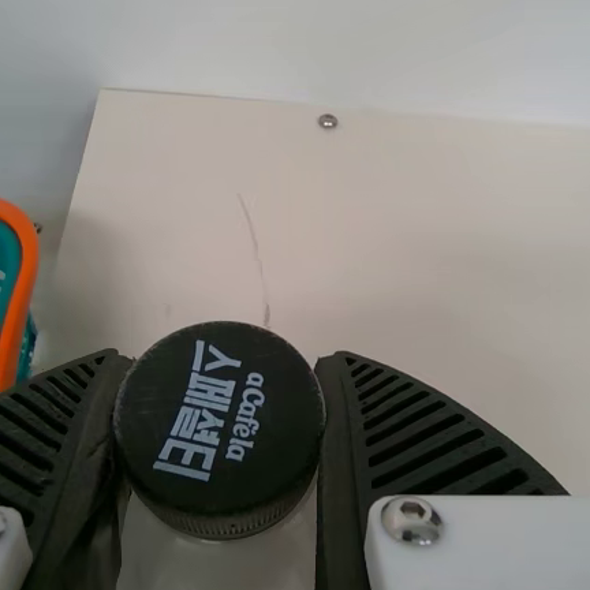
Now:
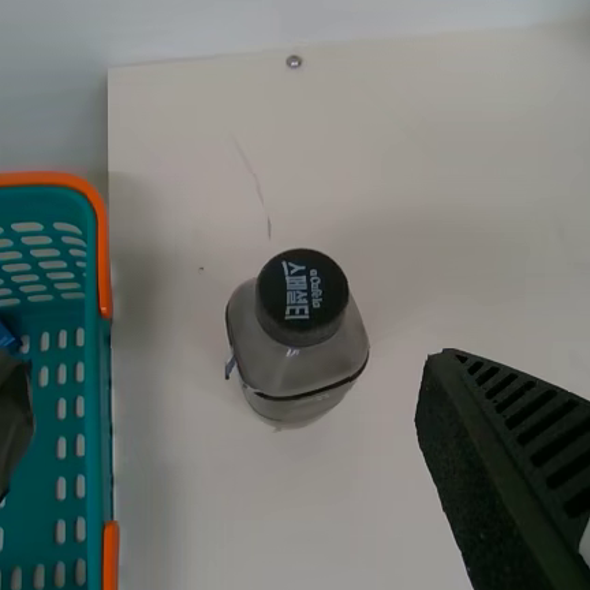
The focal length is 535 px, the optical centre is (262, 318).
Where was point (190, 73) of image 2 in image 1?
[199, 112]
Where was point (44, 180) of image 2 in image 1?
out of view
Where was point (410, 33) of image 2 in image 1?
[468, 111]
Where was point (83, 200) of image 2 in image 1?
[12, 238]
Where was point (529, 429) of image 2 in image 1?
on the gripper
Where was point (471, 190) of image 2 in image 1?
[537, 308]
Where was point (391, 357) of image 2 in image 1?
hidden
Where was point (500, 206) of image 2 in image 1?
[574, 335]
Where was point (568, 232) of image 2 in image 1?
out of view
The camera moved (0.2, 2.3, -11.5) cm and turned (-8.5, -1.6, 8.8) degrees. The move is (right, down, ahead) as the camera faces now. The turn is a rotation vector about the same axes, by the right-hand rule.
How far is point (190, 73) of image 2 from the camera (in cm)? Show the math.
Same point in image 1: (199, 112)
Lens distortion: small
With the camera's turn undone = (199, 112) rotated by (8.5, 1.6, -8.8) degrees = (171, 28)
Parallax in y = 28 - 73 = -45 px
Pixels from centre = 28 - 318 = -290 px
Depth = (focal length × move down - pixels from centre × move ahead) / parallax = (535 × 2.3 - (-290) × (-11.5)) / (-45) = (1230.5 - 3335) / (-45) = -2104.5 / (-45) = 46.8 cm
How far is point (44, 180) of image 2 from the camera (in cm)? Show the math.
Same point in image 1: out of view, so can't triangulate
Estimated depth ≈ 38.2 cm
